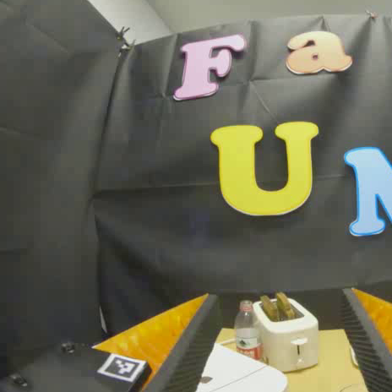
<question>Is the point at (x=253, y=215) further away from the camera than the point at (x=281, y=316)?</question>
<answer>yes</answer>
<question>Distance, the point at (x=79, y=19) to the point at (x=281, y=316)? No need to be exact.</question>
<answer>Roughly 1521 mm in a straight line.</answer>
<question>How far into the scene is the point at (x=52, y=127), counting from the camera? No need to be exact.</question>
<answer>The camera is 922 mm from the point at (x=52, y=127).</answer>
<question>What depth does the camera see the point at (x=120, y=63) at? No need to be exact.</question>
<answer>It's roughly 1268 mm from the lens.</answer>
